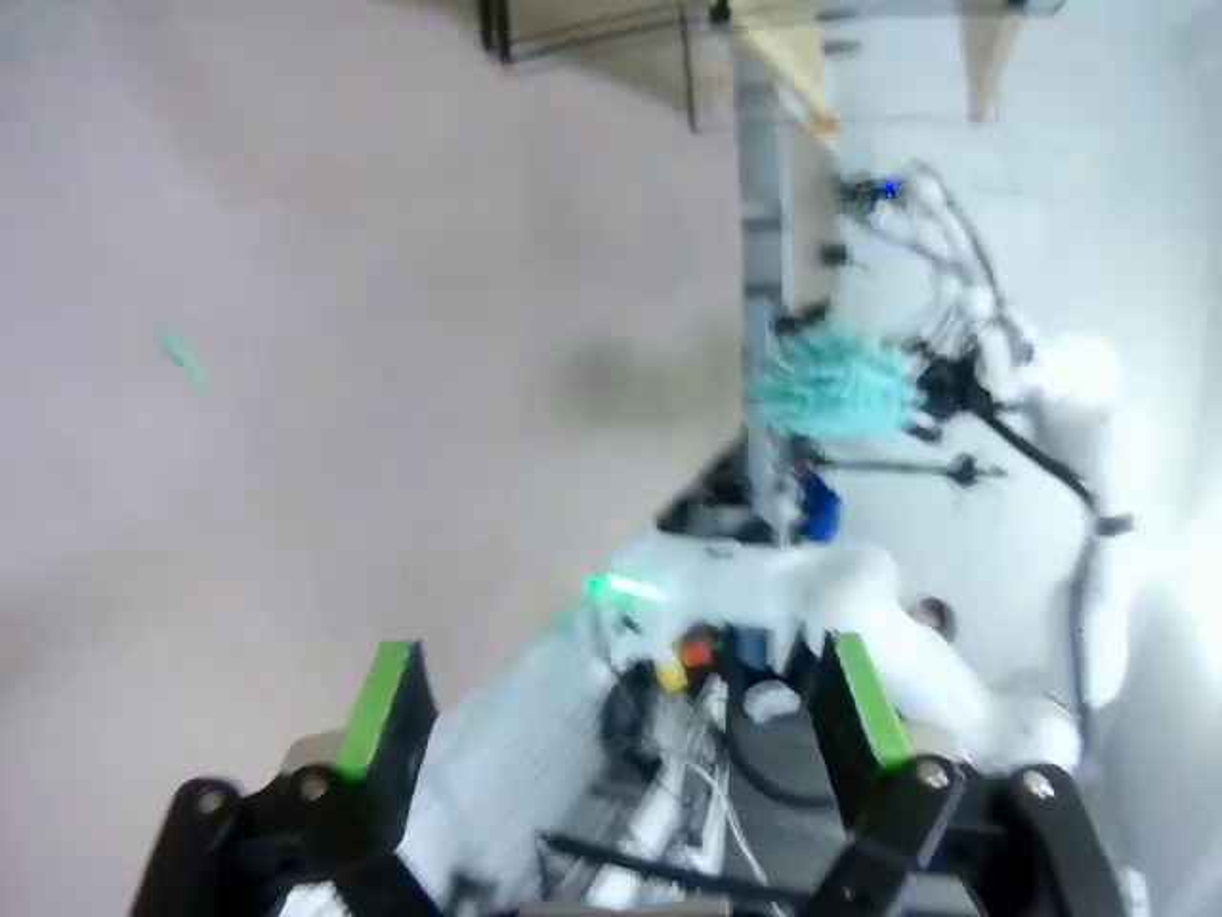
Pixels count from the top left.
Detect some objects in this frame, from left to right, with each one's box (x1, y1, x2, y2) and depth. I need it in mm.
- small green object: [162, 334, 206, 384]; 240 mm
- small green object: [834, 634, 915, 772]; 100 mm

